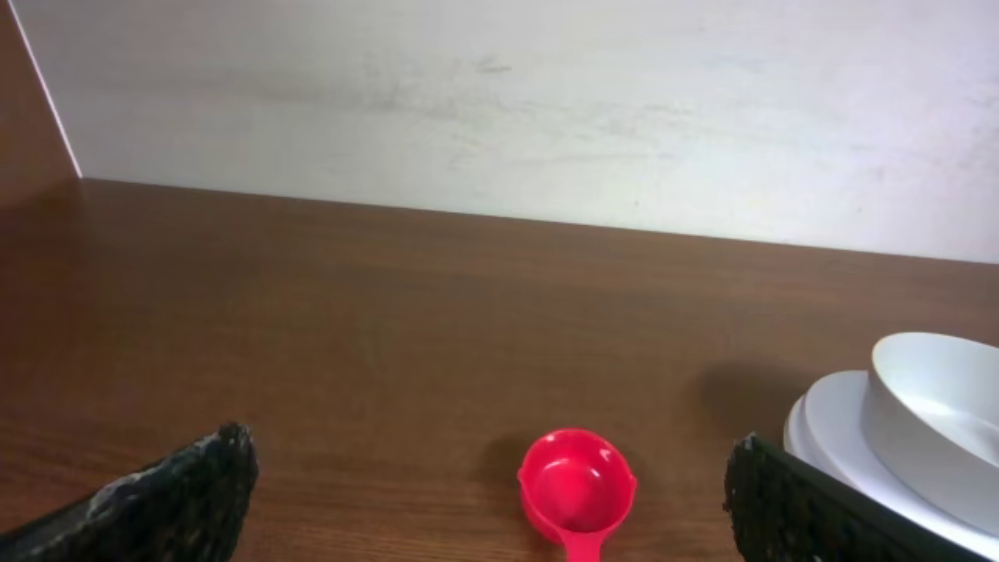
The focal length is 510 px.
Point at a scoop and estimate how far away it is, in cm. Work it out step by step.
Location: (578, 478)
Edges: (532, 446), (615, 528)
Apparent span = √((615 − 532)² + (528 − 446)²) = 117 px
Physical span ≈ 6.0 cm
Depth = focal length × physical span ÷ apparent span = 510 × 6.0 ÷ 117 = 26.2 cm
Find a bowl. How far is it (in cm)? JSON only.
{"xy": [945, 359], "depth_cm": 30.4}
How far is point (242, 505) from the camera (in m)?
0.092
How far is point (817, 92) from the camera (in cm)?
54.6
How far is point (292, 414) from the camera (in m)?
0.322
